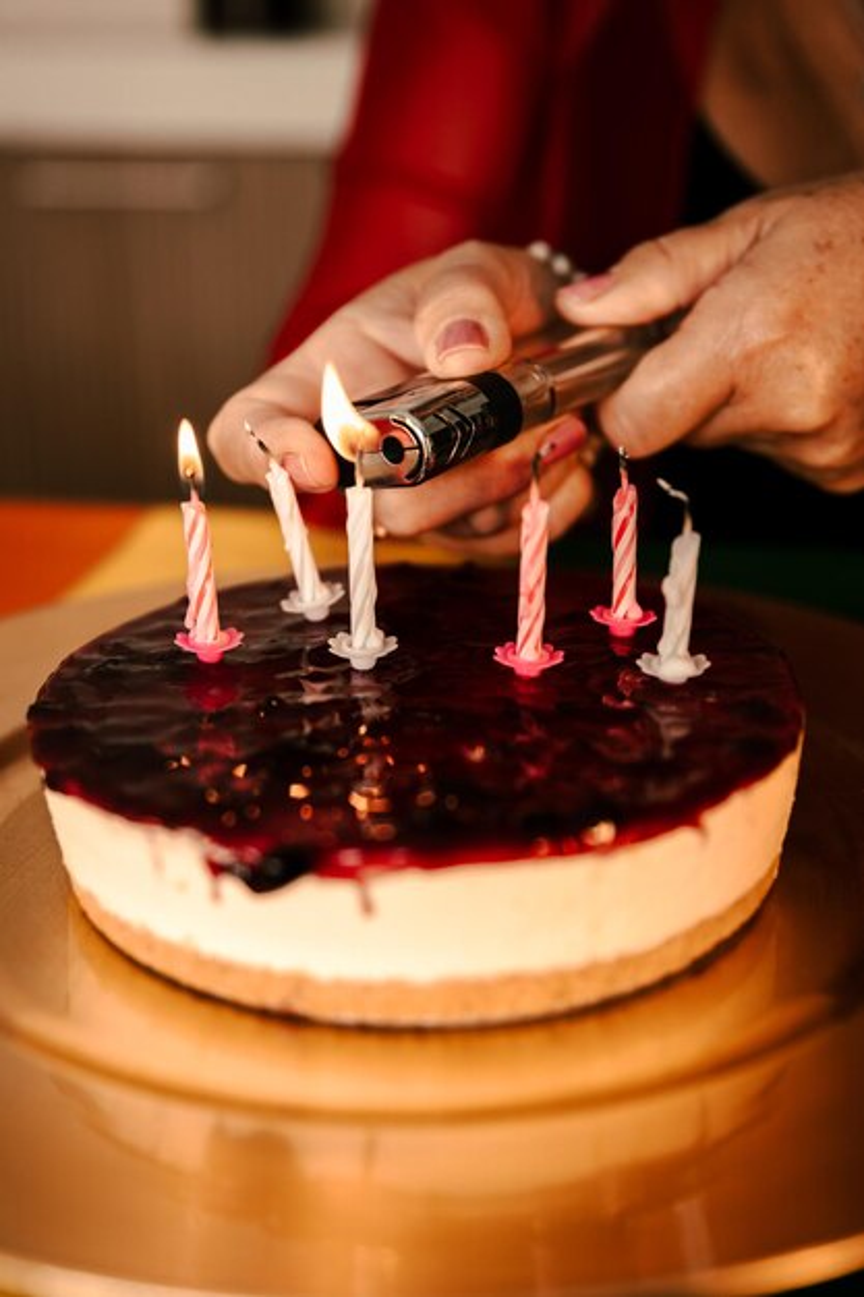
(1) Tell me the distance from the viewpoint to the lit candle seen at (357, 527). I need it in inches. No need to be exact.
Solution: 24
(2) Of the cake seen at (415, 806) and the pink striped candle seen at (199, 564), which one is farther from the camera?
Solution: pink striped candle
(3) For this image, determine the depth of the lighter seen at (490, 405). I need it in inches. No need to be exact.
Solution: 25
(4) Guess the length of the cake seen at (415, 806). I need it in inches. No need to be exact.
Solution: 7
